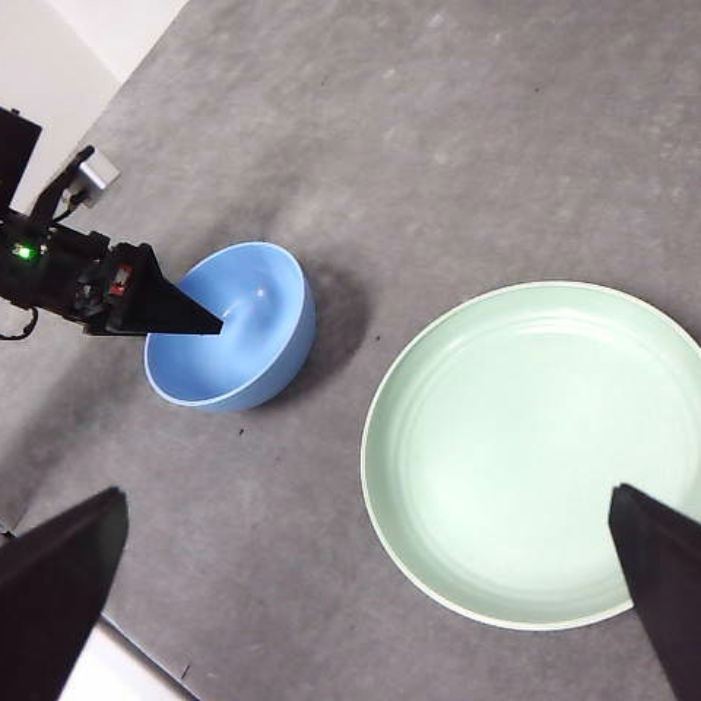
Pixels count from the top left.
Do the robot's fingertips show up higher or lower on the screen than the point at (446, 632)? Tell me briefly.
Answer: The robot's fingertips are higher in the image.
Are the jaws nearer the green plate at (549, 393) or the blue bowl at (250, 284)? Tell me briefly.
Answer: the green plate
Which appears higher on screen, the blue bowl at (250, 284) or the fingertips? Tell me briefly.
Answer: The blue bowl at (250, 284) is higher in the 2D image.
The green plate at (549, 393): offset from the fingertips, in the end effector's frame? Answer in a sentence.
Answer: Go 10.6 cm to the right, 9.2 cm down and 24.7 cm forward.
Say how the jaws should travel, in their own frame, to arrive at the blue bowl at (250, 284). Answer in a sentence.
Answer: Using the gripper's own axes, the move from the fingertips to the blue bowl at (250, 284) is 9.1 cm to the left, 6.6 cm down and 39.0 cm forward.
